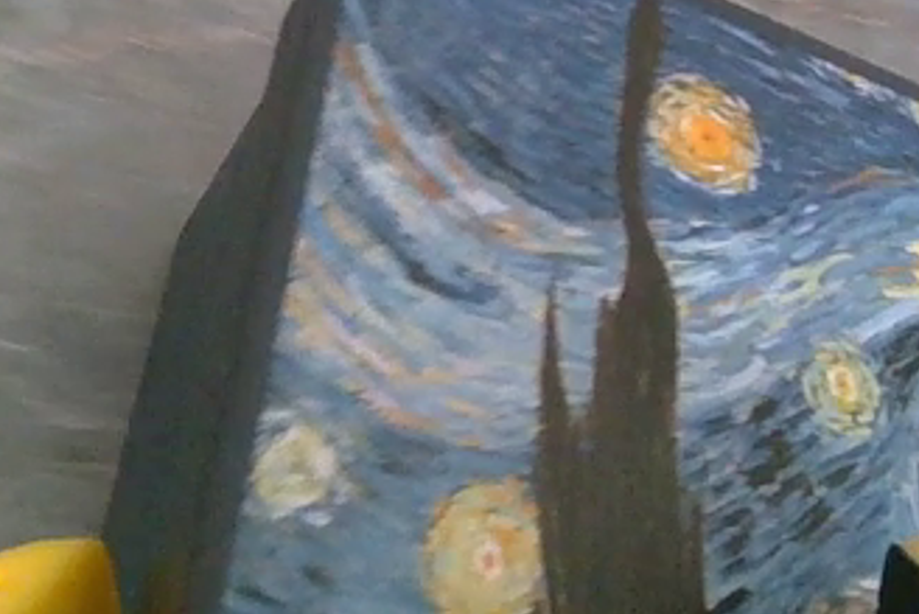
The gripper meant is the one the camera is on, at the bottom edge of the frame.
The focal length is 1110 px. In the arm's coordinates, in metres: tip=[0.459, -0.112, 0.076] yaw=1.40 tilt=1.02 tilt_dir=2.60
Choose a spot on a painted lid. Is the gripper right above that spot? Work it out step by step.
Painted lid: at (727, 363)
Going straight down, the gripper lands at: (501, 604)
Error right in the picture ~ 0.017 m
Error up in the picture ~ 0.020 m
Picture right, in the arm's axes = (cos(yaw), sin(yaw)) = (cos(1.40), sin(1.40)) = (0.170, 0.985)
Picture up, in the arm's axes = (-sin(yaw), cos(yaw)) = (-0.985, 0.170)
Move = error right * picture right + error up * picture up = 0.017 * (0.170, 0.985) + 0.020 * (-0.985, 0.170) = (-0.017, 0.020) m
Target = tip + move = (0.459, -0.112) + (-0.017, 0.020) = (0.442, -0.092) m
Distance to move = sqrt((-0.017)**2 + 0.020**2) = 0.026 m
Lined up (within 0.02 m)? 0.026 >= 0.02, so no
